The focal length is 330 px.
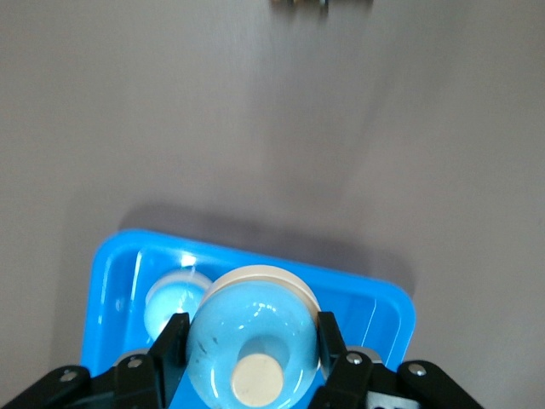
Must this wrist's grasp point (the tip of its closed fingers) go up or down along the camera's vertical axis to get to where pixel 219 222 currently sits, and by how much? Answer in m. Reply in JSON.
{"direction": "up", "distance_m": 0.045}

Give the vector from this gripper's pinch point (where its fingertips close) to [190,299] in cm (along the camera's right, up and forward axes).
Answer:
(-5.6, -1.4, 9.7)

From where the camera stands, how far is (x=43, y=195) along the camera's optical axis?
268mm

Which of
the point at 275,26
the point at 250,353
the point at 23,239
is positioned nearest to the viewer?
the point at 250,353

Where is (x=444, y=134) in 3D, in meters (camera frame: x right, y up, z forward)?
(0.139, 0.058, 0.266)

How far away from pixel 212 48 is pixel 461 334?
33.6 centimetres

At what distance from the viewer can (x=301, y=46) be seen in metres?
0.248

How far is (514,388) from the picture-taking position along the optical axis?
326 millimetres

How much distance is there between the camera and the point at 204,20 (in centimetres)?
24.2

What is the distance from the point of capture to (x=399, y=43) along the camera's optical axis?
24.9 cm

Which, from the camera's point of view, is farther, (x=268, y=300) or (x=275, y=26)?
(x=275, y=26)

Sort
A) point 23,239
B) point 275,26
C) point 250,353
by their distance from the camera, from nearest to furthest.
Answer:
point 250,353
point 275,26
point 23,239

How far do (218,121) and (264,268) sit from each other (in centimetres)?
14.6

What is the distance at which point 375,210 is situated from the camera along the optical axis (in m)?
0.279

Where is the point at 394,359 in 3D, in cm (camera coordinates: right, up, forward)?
(10.3, -13.1, 27.9)

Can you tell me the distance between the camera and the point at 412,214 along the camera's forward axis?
28.1cm

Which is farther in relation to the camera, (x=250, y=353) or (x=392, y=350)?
(x=392, y=350)

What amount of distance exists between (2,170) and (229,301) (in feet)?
0.812

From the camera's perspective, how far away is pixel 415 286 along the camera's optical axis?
0.975 feet

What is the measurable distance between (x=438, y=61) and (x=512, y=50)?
0.188ft

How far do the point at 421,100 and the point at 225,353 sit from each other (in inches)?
9.31

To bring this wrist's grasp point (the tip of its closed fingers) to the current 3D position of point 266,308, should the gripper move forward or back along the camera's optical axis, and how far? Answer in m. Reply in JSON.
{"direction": "back", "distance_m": 0.033}

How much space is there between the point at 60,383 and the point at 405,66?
10.97 inches

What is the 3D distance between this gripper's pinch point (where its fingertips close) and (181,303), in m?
0.113

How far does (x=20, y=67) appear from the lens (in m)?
0.246

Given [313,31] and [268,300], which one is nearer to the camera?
[268,300]

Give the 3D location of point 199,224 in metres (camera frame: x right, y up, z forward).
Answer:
(-0.063, -0.016, 0.278)
